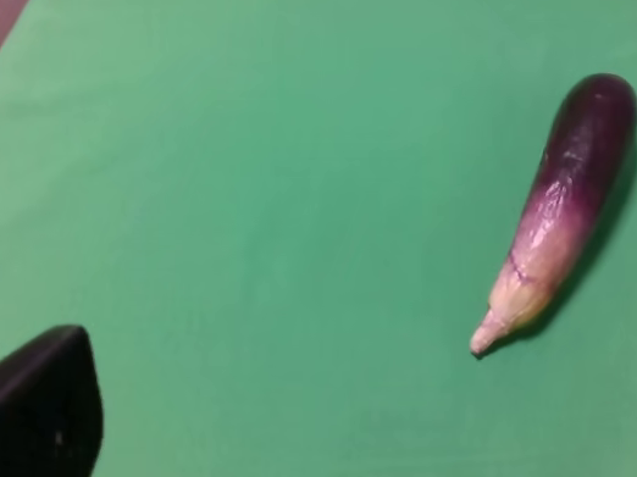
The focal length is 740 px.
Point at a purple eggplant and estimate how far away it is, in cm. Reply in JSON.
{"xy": [597, 117], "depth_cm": 37.5}
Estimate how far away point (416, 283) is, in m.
0.368
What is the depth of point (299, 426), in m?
0.330
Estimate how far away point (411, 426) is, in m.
0.333
